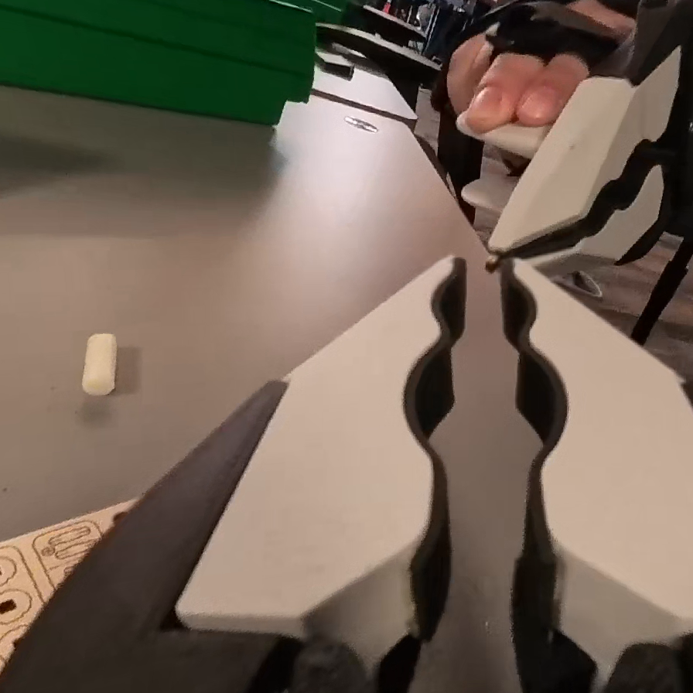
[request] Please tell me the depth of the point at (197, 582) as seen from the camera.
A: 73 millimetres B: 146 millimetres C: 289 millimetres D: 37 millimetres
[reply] A
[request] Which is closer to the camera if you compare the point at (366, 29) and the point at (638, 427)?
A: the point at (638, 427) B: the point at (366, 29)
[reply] A
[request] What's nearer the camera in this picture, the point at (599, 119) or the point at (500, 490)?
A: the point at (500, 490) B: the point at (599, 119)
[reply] B
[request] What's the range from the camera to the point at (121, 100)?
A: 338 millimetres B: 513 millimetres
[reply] B
